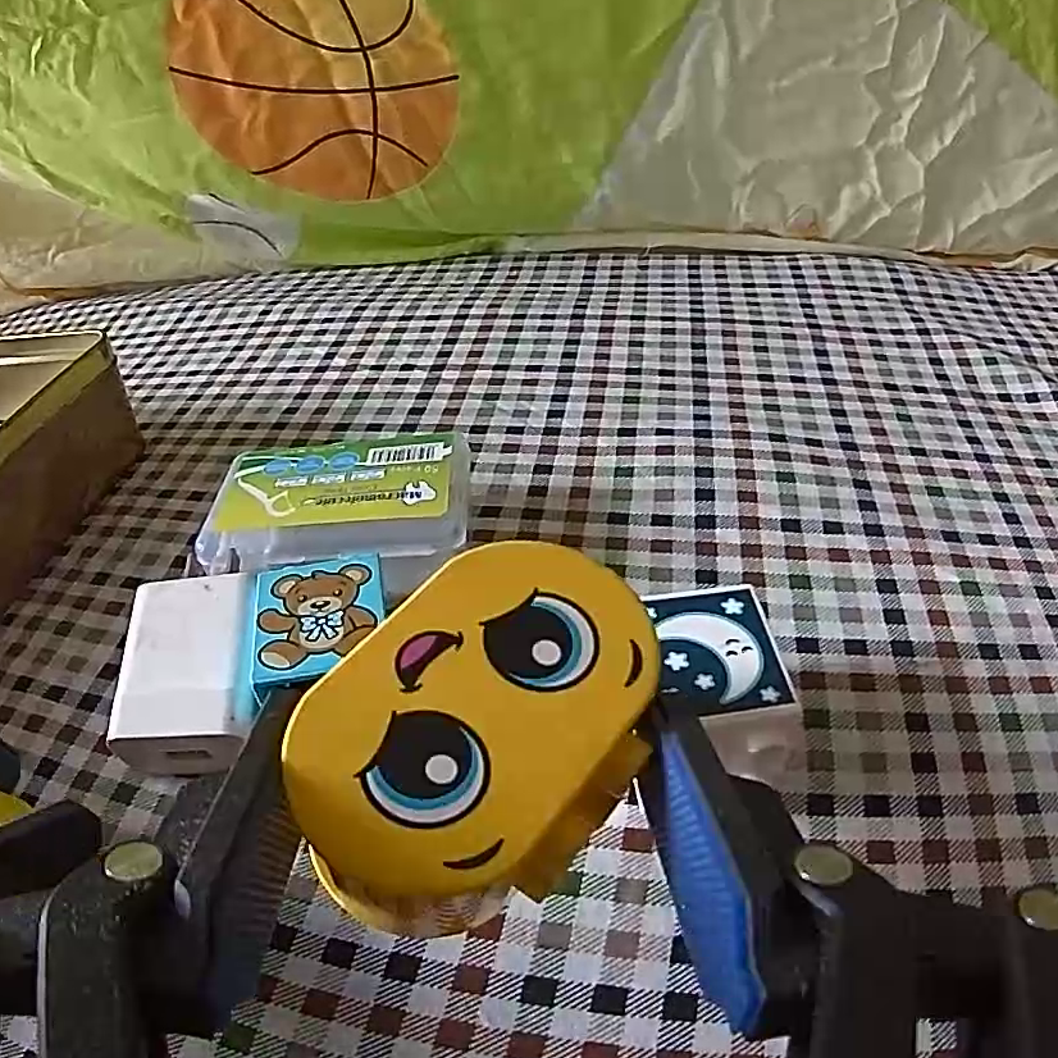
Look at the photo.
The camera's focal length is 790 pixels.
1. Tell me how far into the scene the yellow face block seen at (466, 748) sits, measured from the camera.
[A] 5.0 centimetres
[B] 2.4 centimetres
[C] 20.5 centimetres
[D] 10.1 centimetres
[D]
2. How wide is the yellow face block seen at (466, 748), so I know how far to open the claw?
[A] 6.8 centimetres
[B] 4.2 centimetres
[B]
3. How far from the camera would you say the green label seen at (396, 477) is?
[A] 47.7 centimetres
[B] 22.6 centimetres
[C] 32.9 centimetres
[B]
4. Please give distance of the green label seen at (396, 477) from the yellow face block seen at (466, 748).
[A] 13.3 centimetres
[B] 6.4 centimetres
[A]
